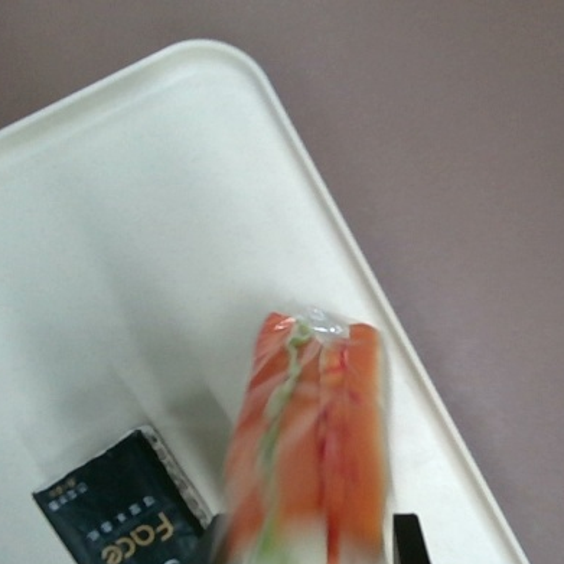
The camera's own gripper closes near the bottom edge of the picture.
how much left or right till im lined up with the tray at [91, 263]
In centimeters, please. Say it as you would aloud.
Twelve centimetres left.

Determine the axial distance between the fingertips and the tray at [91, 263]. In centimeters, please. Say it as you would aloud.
Twelve centimetres.

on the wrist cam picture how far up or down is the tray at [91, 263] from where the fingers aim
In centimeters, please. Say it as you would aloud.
Eight centimetres up.

